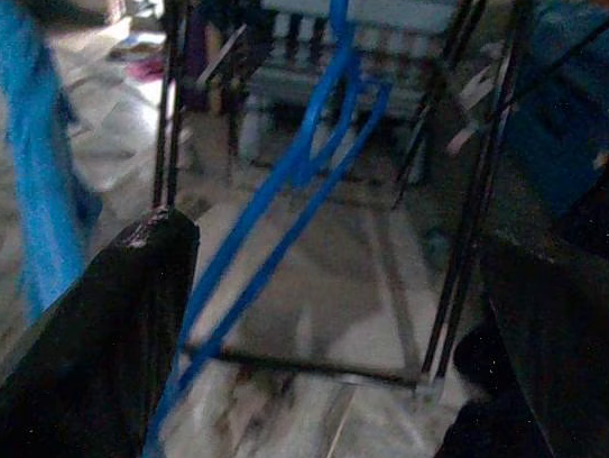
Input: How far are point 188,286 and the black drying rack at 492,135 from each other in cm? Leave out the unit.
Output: 73.4
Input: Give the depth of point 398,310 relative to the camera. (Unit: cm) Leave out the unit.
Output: 106.5
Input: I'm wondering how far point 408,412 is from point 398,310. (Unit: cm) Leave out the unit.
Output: 24.4
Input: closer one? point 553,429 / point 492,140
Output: point 553,429
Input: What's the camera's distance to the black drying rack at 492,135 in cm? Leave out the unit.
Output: 73.1
